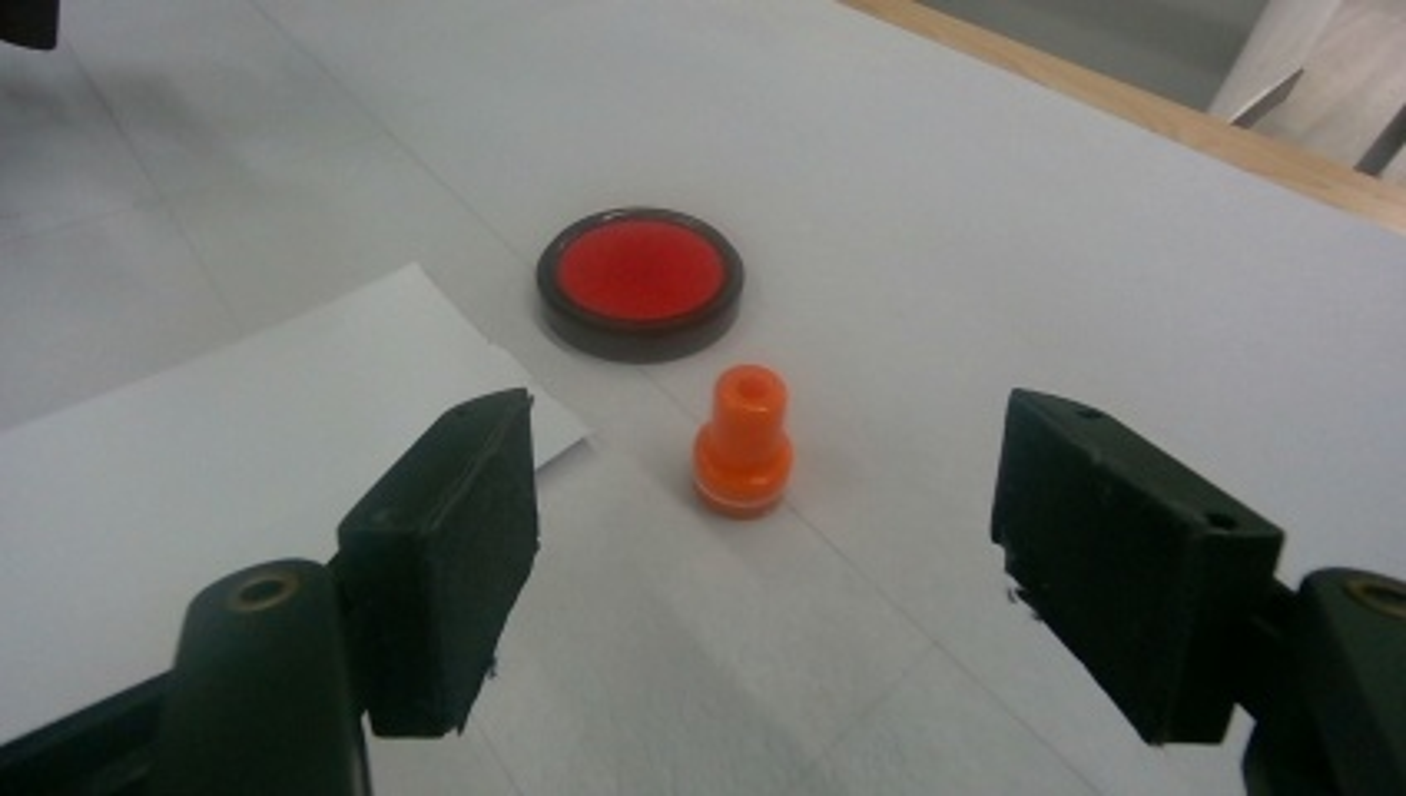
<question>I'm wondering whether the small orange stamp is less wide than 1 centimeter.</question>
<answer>No.</answer>
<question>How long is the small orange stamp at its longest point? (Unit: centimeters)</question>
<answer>About 3.9 centimeters.</answer>
